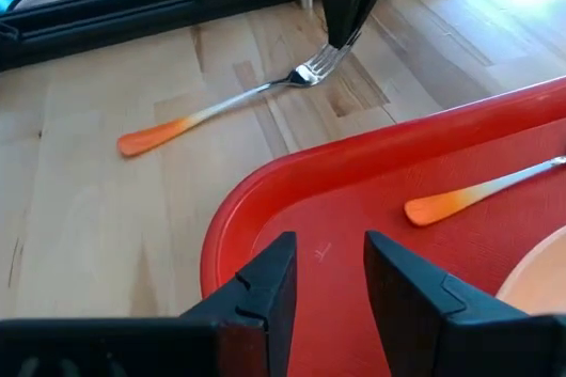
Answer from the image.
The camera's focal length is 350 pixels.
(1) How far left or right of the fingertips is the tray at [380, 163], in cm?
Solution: right by 4 centimeters
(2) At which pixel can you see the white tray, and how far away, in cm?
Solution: not visible
